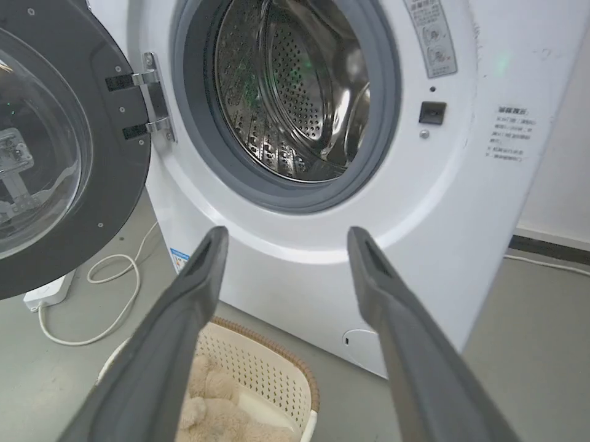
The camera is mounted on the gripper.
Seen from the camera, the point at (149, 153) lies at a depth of 49.3 centimetres.
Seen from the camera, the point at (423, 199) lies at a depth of 34.7 centimetres.
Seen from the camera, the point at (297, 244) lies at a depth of 48.9 centimetres.
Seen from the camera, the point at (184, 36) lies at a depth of 40.0 centimetres.
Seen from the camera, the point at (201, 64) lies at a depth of 45.7 centimetres.
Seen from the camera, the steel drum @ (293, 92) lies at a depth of 74.6 centimetres.
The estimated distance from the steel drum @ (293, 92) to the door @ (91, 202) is 51.8 centimetres.
